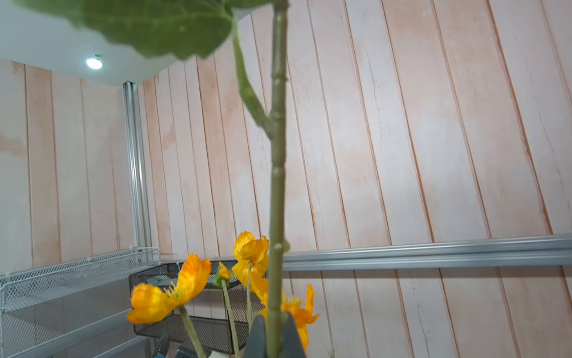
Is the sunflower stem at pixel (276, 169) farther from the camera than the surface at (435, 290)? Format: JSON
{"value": false}
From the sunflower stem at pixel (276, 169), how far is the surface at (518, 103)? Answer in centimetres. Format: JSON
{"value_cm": 48.6}
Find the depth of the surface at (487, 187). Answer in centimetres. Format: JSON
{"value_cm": 43.0}
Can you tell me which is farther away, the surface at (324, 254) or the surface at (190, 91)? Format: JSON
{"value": "surface at (190, 91)"}
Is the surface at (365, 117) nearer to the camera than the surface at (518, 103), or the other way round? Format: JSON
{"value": "surface at (518, 103)"}
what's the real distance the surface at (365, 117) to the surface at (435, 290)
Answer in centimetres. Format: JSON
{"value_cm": 30.1}
